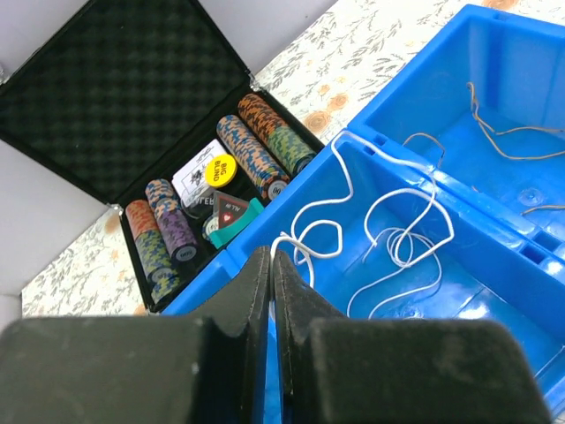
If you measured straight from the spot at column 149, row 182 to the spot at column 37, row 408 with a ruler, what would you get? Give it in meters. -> Around 0.540 meters.
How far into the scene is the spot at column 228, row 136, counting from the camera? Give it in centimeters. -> Estimated at 48.1 centimeters.
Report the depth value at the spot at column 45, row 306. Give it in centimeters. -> 59.3 centimeters.
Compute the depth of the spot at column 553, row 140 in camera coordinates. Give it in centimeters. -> 32.2 centimeters, roughly.
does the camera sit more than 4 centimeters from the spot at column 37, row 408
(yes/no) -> no
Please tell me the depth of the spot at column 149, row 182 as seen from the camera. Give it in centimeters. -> Somewhere near 53.5 centimeters.
